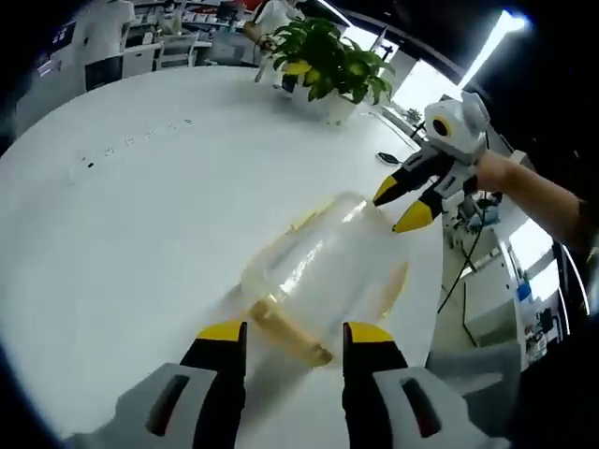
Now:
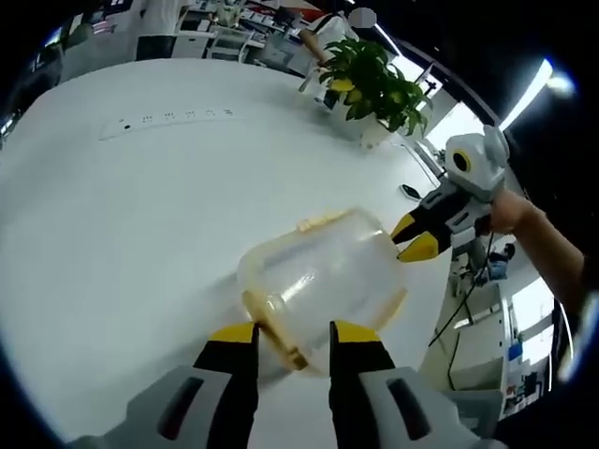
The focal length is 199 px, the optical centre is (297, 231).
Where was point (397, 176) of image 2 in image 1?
[371, 146]
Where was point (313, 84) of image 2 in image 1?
[268, 72]
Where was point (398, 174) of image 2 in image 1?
[372, 144]
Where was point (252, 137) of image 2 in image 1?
[218, 142]
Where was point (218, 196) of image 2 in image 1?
[198, 213]
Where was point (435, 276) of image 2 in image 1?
[432, 240]
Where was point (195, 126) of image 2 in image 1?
[158, 145]
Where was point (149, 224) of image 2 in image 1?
[138, 260]
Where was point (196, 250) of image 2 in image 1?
[191, 274]
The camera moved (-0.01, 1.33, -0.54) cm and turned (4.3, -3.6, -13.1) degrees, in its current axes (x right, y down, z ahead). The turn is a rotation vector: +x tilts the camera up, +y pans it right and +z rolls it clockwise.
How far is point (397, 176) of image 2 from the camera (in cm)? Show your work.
Same point in image 1: (371, 146)
Lens distortion: too large to triangulate
Depth ≈ 62.4 cm
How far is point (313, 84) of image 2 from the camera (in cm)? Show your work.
Same point in image 1: (268, 72)
Lens distortion: too large to triangulate
Depth ≈ 61.9 cm
